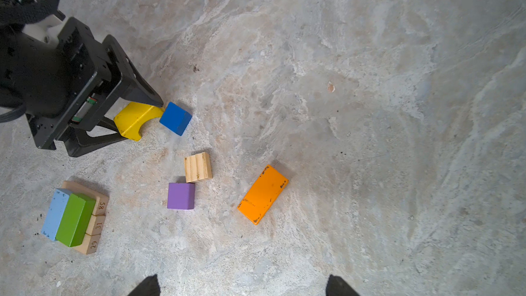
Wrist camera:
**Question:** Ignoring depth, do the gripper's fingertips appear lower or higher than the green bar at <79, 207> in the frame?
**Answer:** The gripper's fingertips are lower in the frame.

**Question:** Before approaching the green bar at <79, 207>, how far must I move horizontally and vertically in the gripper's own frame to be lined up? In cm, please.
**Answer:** In the gripper's own frame, pointing the fingers straight at the green bar at <79, 207> calls for a shift of 20.8 centimetres to the left and 6.6 centimetres down.

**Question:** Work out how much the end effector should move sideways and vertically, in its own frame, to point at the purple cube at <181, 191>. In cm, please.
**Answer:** The alignment correction needed for the purple cube at <181, 191> in gripper coordinates is 7.1 centimetres to the left and 4.0 centimetres down.

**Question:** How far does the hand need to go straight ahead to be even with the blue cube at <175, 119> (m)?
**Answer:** 0.197 metres more.

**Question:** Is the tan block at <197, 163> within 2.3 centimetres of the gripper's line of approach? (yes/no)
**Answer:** No

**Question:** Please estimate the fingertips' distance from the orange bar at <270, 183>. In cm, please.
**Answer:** That's about 13.4 centimetres.

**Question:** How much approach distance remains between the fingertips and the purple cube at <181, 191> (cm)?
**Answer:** 14.8 centimetres or so.

